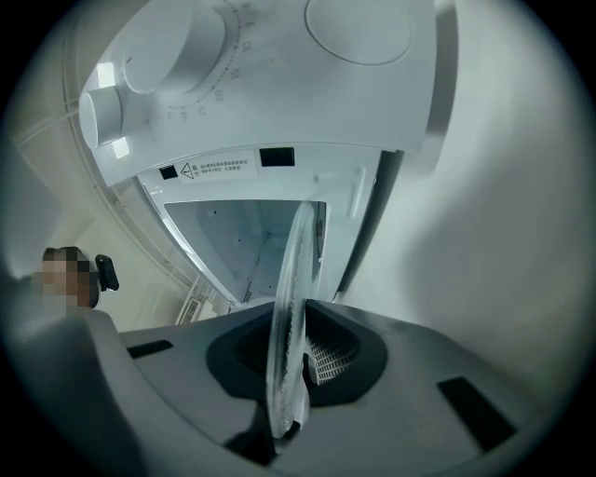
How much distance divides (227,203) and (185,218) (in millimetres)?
138

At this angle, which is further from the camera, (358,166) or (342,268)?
(342,268)

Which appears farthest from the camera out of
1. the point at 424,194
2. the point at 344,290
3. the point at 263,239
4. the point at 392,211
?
the point at 263,239

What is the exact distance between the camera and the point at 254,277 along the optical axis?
14.76 inches

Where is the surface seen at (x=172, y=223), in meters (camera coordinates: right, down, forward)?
(-0.152, -0.016, 0.136)

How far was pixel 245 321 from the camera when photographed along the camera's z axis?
7.0cm

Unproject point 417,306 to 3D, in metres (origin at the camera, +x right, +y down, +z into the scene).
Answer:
(0.072, 0.043, 0.065)

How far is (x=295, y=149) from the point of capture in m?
0.077

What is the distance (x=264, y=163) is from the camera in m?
0.085

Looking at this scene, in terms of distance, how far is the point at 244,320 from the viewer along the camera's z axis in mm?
71

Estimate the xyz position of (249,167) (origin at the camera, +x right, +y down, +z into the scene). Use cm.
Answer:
(-3.4, -4.7, 8.7)

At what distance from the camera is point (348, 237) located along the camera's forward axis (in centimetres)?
12.2

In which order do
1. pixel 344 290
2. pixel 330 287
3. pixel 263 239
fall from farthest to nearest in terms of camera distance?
1. pixel 263 239
2. pixel 344 290
3. pixel 330 287

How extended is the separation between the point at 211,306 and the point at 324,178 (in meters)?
3.596

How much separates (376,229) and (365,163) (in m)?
0.067

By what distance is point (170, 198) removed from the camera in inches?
4.34

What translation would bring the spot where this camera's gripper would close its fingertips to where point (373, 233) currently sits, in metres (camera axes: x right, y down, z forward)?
(0.080, -0.056, 0.021)

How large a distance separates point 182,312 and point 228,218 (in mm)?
3072

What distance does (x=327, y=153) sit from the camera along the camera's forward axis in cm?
7.6

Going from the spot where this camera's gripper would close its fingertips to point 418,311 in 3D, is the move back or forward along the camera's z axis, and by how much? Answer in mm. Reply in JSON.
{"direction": "back", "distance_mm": 43}

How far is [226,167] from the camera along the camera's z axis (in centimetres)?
8.8

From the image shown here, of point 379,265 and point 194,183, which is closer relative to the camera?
point 194,183

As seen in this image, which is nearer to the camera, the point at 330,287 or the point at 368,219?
the point at 368,219

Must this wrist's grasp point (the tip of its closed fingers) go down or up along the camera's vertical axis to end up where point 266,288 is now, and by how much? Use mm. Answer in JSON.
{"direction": "down", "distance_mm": 85}

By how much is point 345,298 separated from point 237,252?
0.262 metres

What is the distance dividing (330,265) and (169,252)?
293.2 centimetres

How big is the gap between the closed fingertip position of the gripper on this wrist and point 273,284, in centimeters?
27.8
